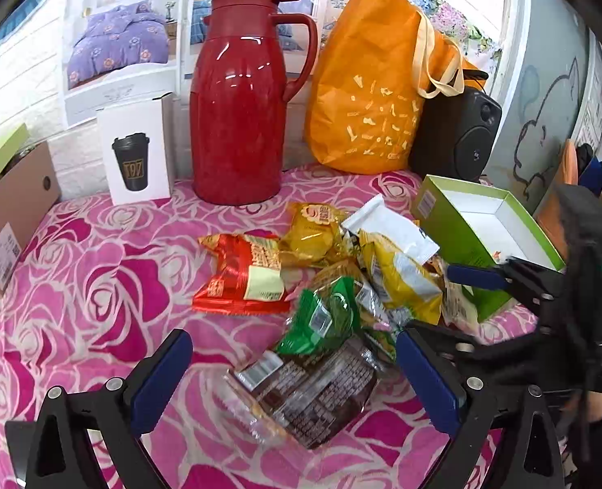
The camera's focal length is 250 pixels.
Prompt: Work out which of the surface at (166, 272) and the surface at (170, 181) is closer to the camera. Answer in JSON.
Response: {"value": "surface at (166, 272)"}

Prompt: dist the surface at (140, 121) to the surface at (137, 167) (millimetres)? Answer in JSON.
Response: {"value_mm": 64}

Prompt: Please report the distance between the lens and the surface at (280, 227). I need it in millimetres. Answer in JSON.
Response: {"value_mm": 290}

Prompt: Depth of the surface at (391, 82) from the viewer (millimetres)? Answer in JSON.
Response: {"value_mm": 319}

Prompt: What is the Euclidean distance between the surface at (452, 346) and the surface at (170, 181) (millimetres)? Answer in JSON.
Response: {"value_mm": 371}

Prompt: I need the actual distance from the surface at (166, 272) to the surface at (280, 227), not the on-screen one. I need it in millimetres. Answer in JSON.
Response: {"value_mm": 137}

